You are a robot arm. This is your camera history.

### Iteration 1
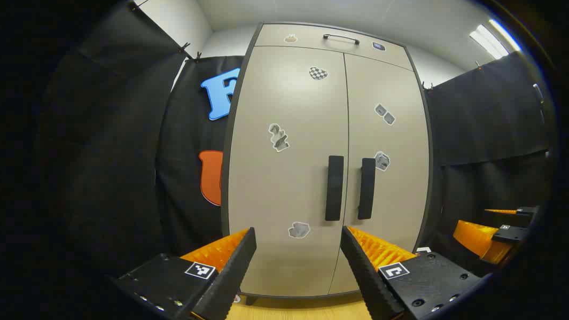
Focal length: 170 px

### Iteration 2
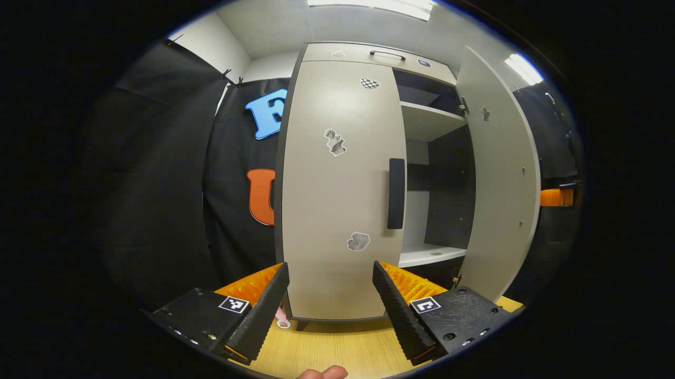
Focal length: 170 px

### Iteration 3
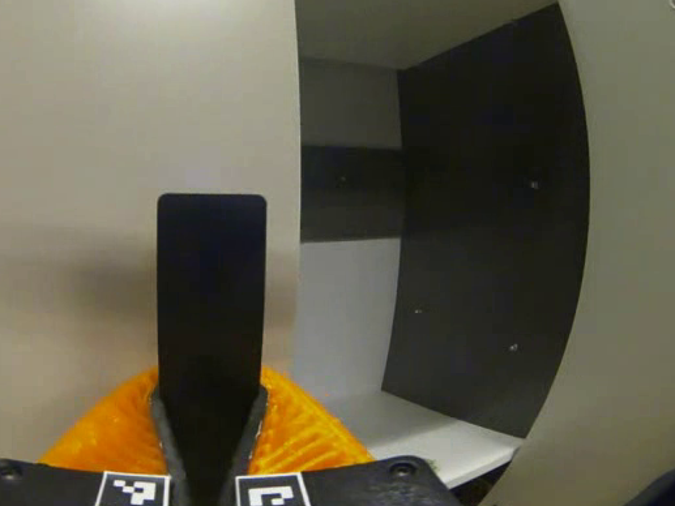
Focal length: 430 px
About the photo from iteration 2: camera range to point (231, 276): 67.9 cm.
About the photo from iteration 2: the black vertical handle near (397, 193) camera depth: 28.2 cm.
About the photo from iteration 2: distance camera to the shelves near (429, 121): 40.3 cm.
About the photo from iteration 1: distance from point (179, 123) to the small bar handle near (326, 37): 78.0 cm.
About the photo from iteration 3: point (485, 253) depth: 39.1 cm.
